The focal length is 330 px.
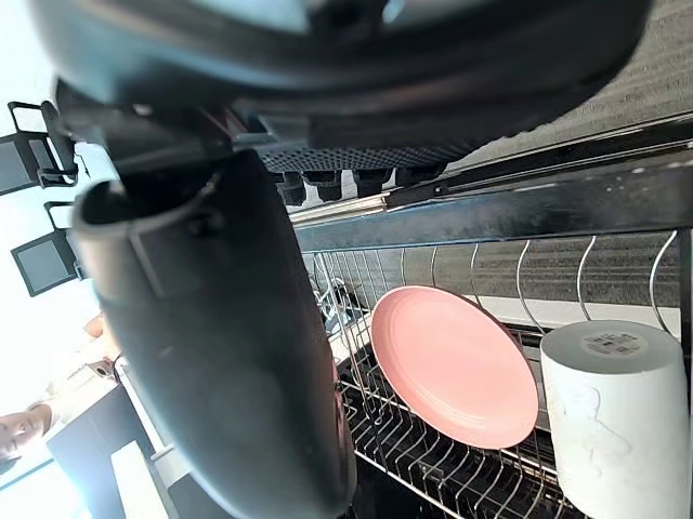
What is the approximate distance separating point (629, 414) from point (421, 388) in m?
0.25

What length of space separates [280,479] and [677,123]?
20.8 centimetres

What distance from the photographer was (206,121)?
5.0 centimetres

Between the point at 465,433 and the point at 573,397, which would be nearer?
the point at 573,397

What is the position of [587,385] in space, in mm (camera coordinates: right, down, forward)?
(134, 69, 184)

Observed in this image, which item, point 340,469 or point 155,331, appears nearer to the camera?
point 155,331

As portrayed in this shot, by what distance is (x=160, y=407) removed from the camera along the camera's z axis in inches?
2.22

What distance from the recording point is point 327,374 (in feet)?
0.24

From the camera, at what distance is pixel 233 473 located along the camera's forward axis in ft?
0.20

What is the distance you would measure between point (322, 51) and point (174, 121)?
0.02 m

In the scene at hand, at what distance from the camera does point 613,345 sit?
7.69 inches

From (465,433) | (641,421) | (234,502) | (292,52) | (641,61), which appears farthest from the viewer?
(641,61)

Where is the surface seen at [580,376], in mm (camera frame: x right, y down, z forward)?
(131, 64, 185)

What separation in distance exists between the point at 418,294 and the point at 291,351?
0.975 feet

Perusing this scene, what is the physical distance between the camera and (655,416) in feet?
0.57

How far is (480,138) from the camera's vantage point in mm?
61

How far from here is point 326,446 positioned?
0.234 ft

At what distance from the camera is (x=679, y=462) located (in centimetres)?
17.5

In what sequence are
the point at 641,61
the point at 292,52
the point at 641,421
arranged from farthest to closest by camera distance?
the point at 641,61 → the point at 641,421 → the point at 292,52

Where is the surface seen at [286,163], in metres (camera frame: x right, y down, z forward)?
(-0.015, -0.024, 0.077)

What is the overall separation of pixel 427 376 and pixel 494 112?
1.269 ft

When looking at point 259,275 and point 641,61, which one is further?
point 641,61
